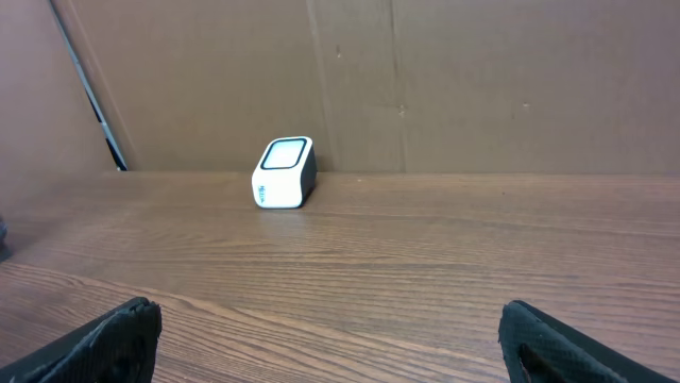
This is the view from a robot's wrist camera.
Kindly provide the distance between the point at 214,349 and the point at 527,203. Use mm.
About 438 mm.

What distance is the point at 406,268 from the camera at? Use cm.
About 40.0 cm.

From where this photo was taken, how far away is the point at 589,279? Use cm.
About 34.2 cm.

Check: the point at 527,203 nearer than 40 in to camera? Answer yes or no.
Yes.

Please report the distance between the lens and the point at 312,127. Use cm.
About 69.2 cm.

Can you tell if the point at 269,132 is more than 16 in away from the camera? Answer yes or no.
Yes.

